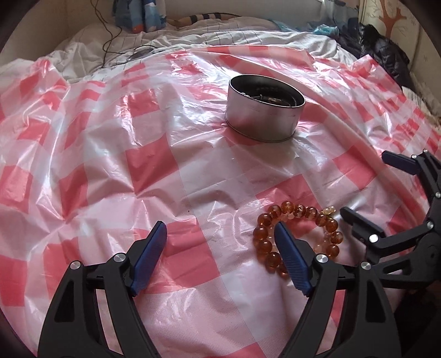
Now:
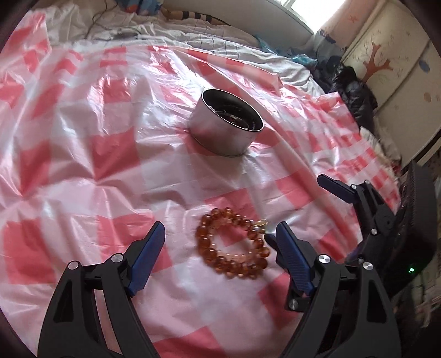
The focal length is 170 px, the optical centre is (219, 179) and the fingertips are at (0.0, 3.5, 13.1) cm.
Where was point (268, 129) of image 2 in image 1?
[312, 104]
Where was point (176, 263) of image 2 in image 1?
[224, 272]
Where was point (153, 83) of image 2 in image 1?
[178, 86]
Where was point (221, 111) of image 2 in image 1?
[257, 95]
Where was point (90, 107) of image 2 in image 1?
[119, 124]
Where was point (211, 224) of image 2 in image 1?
[270, 224]
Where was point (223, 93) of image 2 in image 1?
[252, 77]
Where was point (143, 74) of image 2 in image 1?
[166, 81]
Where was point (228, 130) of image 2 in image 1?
[268, 113]
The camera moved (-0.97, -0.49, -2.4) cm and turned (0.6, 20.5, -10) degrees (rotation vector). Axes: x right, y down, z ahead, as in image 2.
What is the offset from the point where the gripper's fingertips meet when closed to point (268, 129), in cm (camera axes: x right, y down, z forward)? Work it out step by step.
Match in image 1: (312, 104)
Lens distortion: too large to triangulate
Estimated depth ≈ 27.7 cm
Right of the camera ≈ 8.5 cm
Down from the camera ≈ -8.5 cm
From the fingertips = (right, down, depth) - fingertips = (8.5, -8.5, 27.7) - (0.0, 3.5, 13.1) = (8.5, -12.0, 14.6) cm
Would the fingertips close on that exact spot? no
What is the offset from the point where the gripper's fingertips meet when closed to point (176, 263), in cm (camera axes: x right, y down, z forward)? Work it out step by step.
Match in image 1: (224, 272)
Lens distortion: too large to triangulate
Estimated depth ≈ 12.0 cm
Right of the camera ≈ -3.4 cm
Down from the camera ≈ 6.7 cm
From the fingertips = (right, down, depth) - fingertips = (-3.4, 6.7, 12.0) - (0.0, 3.5, 13.1) = (-3.4, 3.2, -1.1) cm
Would the fingertips close on that exact spot? no
